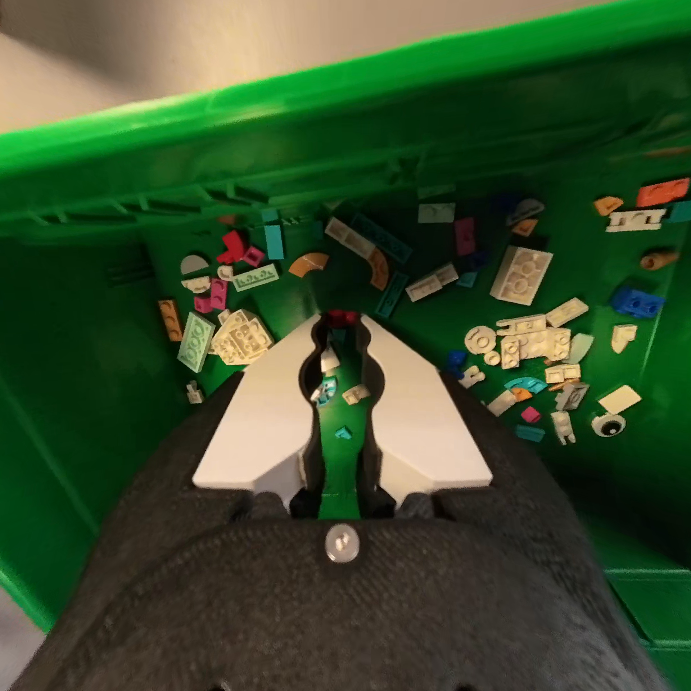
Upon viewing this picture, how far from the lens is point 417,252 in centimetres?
14.1

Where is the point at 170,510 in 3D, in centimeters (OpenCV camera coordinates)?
(-3.5, 3.3, 5.8)

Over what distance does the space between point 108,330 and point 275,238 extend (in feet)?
0.29

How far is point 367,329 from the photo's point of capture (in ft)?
0.39

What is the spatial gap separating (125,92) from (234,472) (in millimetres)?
170

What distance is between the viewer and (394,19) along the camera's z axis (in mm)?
113

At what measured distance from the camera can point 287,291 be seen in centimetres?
15.4

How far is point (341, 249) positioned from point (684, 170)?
5.72 inches

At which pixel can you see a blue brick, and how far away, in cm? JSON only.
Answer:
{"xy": [637, 301], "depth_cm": 13.3}

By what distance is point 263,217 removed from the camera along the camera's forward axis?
125mm

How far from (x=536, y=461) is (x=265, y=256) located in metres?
0.14

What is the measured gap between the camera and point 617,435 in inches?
6.73

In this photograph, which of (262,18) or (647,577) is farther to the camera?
(647,577)

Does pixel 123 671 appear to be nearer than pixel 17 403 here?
Yes

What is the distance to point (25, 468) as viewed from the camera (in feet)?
0.33

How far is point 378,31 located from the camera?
115mm

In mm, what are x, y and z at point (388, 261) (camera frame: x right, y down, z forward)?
(21, -42, 144)

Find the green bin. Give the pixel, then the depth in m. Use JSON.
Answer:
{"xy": [336, 131], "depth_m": 0.051}

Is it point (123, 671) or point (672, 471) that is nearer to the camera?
point (123, 671)
